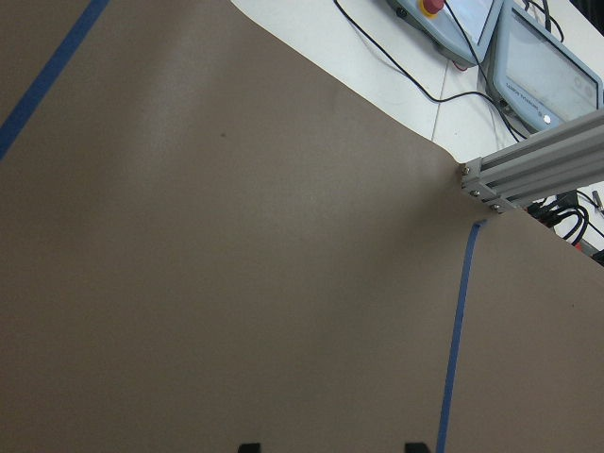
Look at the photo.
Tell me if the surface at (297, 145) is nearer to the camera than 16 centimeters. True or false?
False.
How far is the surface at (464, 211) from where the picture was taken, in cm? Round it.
46 centimeters.
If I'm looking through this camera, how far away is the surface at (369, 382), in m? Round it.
0.36 meters.
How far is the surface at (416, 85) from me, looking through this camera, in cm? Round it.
64 centimeters.
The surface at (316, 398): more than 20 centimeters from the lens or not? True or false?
True.
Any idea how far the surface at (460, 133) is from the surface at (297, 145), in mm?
383 millimeters.
